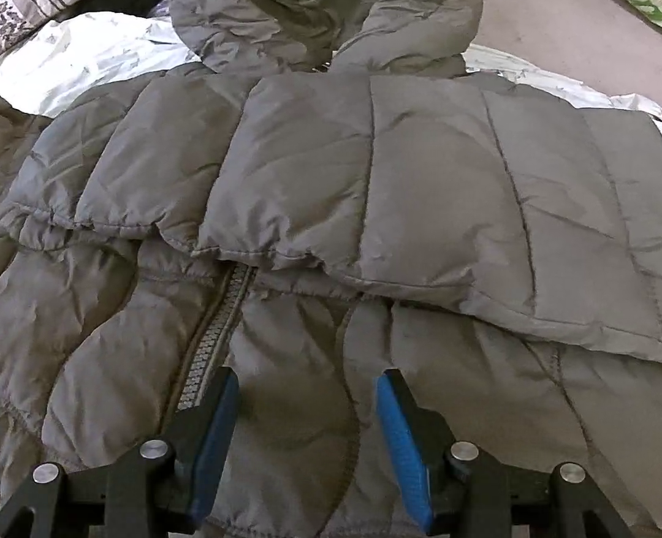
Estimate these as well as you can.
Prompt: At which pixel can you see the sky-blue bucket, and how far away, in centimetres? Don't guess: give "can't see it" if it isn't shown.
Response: can't see it

Prompt: Now determine: the point at (463,528) or the point at (594,271), which is farther from the camera?
Response: Probably the point at (594,271).

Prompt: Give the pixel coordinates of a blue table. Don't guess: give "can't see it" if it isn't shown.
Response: can't see it

Prompt: Depth to the hooded puffer jacket seen at (313,200), please. Don't guess: give "can't see it" if it isn't shown.
Response: Its depth is about 15.2 centimetres.

Prompt: Check whether the camera can see a metal-toothed zip.
Response: Yes

